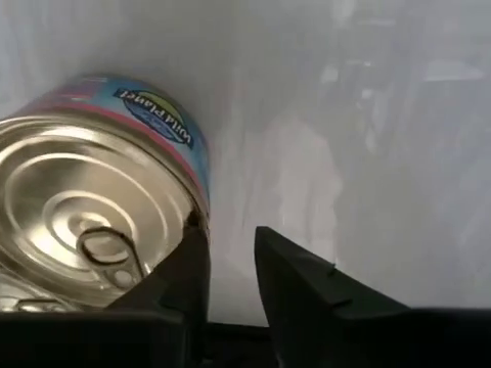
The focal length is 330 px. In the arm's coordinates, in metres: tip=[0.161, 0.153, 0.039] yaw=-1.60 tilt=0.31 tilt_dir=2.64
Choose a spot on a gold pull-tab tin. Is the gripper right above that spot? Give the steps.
Gold pull-tab tin: at (76, 214)
Going straight down, the gripper lands at: (243, 170)
Offset right in the picture: about -0.053 m
Offset up in the picture: about 0.007 m (measured in the arm's xy plane; from this camera angle, the point appears below the landing spot)
Picture right, in the arm's axes = (cos(yaw), sin(yaw)) = (cos(-1.60), sin(-1.60)) = (-0.029, -1.000)
Picture up, in the arm's axes = (-sin(yaw), cos(yaw)) = (1.000, -0.029)
Move = offset right * picture right + offset up * picture up = -0.053 * (-0.029, -1.000) + 0.007 * (1.000, -0.029) = (0.009, 0.053) m
New position = tip + move = (0.161, 0.153) + (0.009, 0.053) = (0.170, 0.206) m
Distance to move = sqrt(0.009^2 + 0.053^2) = 0.054 m
Lined up (within 0.02 m)? 0.054 >= 0.02, so no
